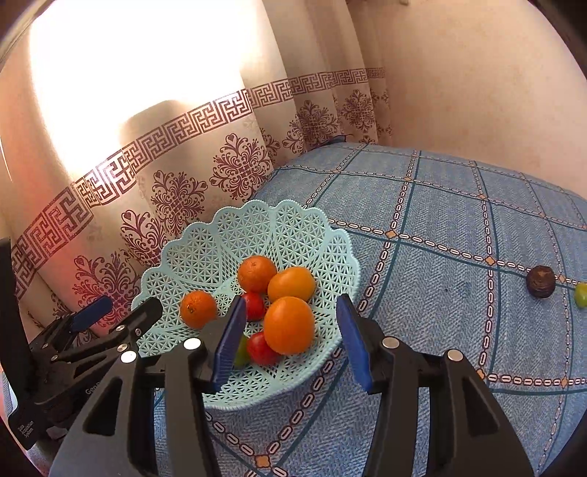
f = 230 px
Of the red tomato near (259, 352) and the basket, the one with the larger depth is the basket.
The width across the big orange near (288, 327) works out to 35 mm.
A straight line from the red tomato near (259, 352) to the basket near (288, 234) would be 130 mm long.
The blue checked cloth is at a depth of 217 mm.
